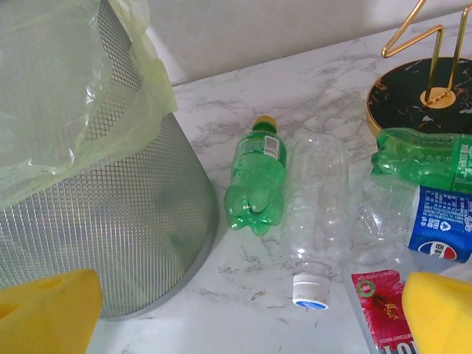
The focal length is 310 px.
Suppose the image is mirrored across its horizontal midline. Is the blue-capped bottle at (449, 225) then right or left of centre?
right
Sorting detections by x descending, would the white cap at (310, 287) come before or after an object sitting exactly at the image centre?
before
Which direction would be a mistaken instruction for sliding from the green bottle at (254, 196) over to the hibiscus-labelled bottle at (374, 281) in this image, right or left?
left
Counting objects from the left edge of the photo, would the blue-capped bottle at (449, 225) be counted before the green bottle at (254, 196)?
no
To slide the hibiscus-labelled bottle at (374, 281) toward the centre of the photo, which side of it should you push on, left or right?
right
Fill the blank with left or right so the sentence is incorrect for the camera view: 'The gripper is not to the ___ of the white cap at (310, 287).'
left
